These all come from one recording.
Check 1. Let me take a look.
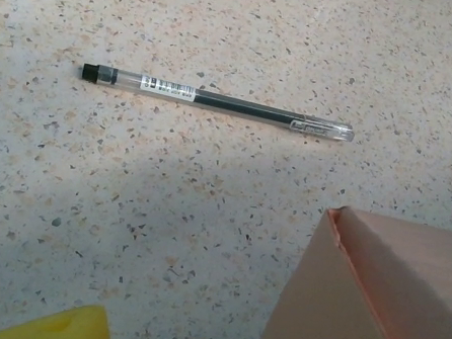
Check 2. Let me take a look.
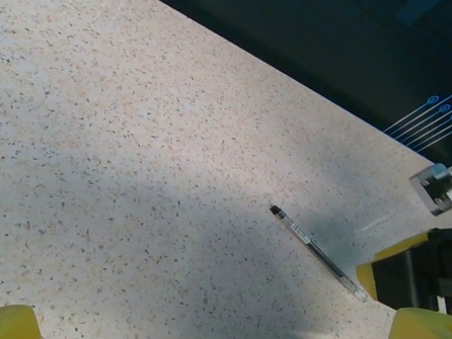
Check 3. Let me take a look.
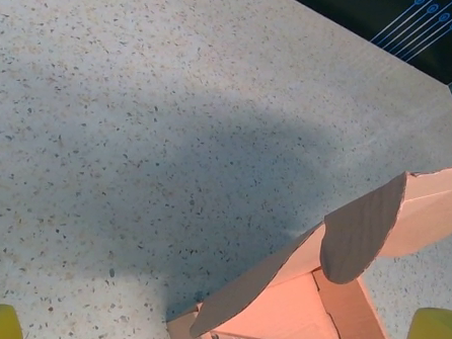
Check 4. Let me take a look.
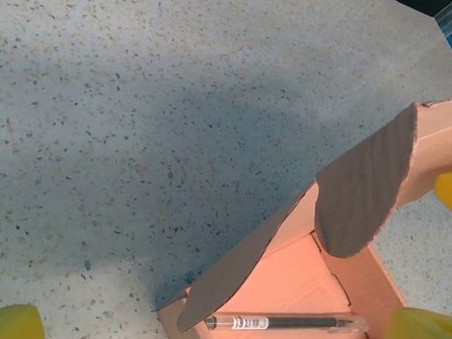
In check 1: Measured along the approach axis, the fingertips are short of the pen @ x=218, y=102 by 12 centimeters.
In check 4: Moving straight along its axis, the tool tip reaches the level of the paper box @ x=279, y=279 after 15 centimeters.
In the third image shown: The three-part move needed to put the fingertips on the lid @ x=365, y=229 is 5 centimeters to the right, 0 centimeters up and 4 centimeters forward.
